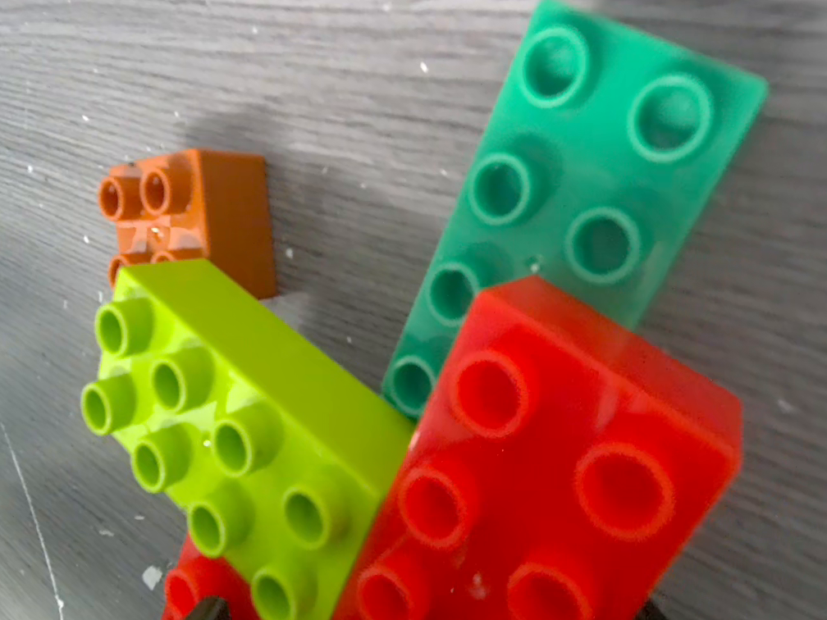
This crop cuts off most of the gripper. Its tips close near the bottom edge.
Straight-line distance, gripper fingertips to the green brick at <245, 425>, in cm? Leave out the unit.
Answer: 4.6
